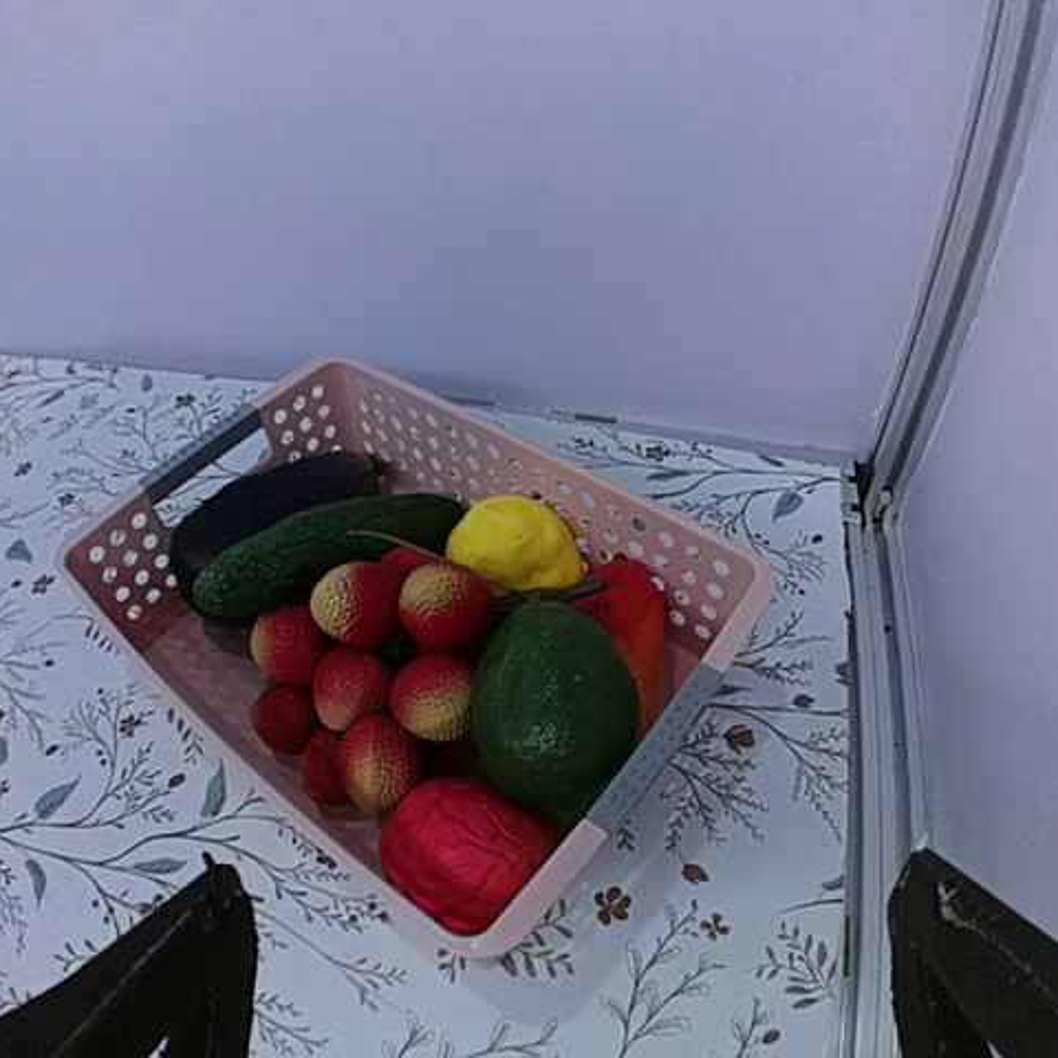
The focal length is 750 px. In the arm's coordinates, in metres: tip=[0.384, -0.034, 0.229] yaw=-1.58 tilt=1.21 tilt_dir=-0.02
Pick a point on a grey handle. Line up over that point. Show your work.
Grey handle: at (241, 424)
Going straight down, the gripper lands at: (554, 1042)
Gap right in the picture ≈ -0.174 m
Gap up in the picture ≈ 0.286 m
Picture right, in the arm's axes = (cos(yaw), sin(yaw)) = (cos(-1.58), sin(-1.58)) = (-0.009, -1.000)
Picture up, in the arm's axes = (-sin(yaw), cos(yaw)) = (1.000, -0.009)
Move = gap right × picture right + gap up × picture up = -0.174 × (-0.009, -1.000) + 0.286 × (1.000, -0.009) = (0.288, 0.171) m
Target = tip + move = (0.384, -0.034) + (0.288, 0.171) = (0.672, 0.137) m
Distance to move = √(0.288² + 0.171²) = 0.335 m
Lined up before the move (within 0.02 m)? 0.335 ≥ 0.02, so no
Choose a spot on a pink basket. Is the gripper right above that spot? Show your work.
Pink basket: at (333, 406)
Going straight down, the gripper lands at: (554, 1042)
Gap right in the picture ≈ -0.133 m
Gap up in the picture ≈ 0.333 m
Picture right, in the arm's axes = (cos(yaw), sin(yaw)) = (cos(-1.58), sin(-1.58)) = (-0.009, -1.000)
Picture up, in the arm's axes = (-sin(yaw), cos(yaw)) = (1.000, -0.009)
Move = gap right × picture right + gap up × picture up = -0.133 × (-0.009, -1.000) + 0.333 × (1.000, -0.009) = (0.334, 0.130) m
Target = tip + move = (0.384, -0.034) + (0.334, 0.130) = (0.718, 0.096) m
Distance to move = √(0.334² + 0.130²) = 0.358 m
Lined up (within 0.02 m)? 0.358 ≥ 0.02, so no
